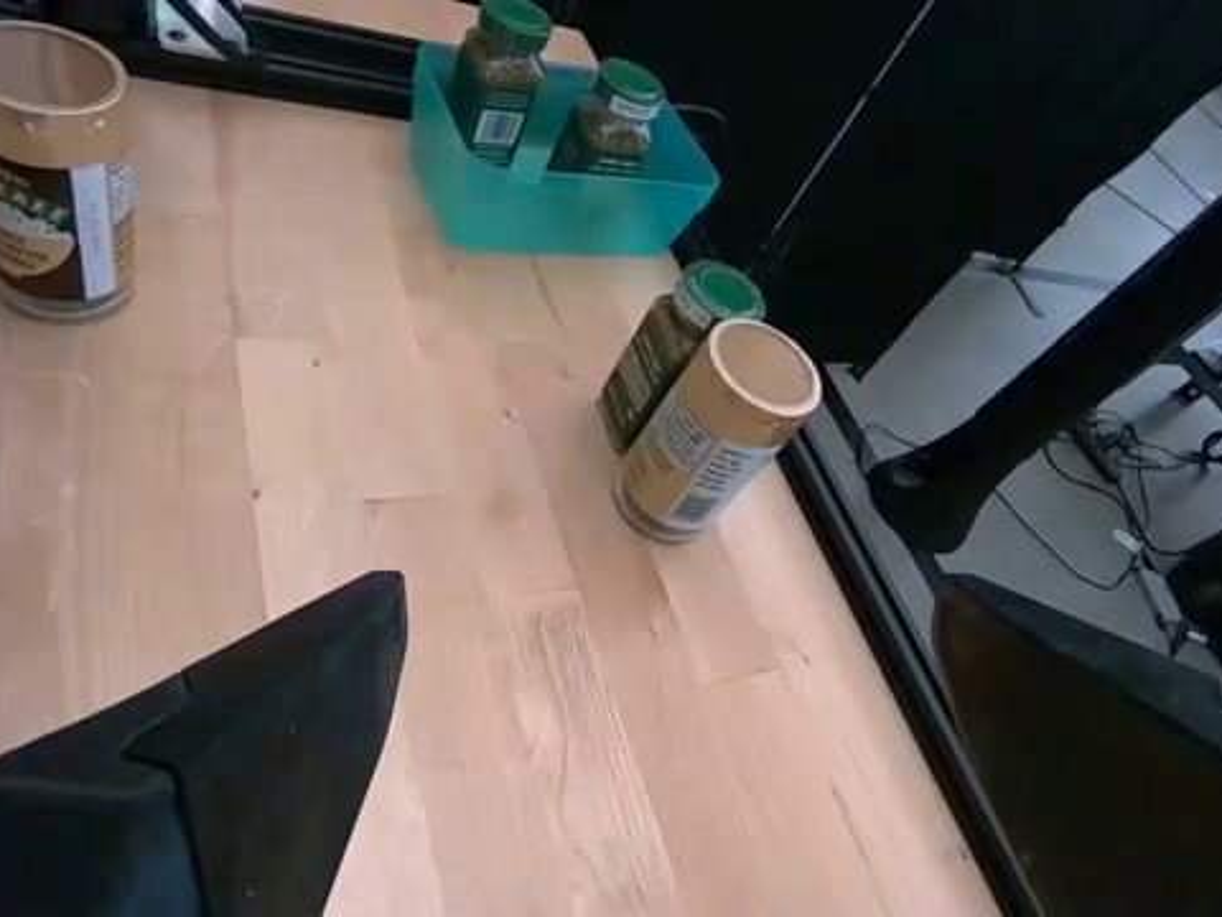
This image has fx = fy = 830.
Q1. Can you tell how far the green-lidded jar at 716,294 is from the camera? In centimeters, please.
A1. That's 39.8 cm.

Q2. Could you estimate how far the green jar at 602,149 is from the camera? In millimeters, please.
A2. Approximately 511 mm.

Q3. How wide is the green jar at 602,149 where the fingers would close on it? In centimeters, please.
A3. About 5.0 cm, judging by the image.

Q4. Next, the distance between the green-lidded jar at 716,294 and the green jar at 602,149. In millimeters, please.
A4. roughly 169 mm

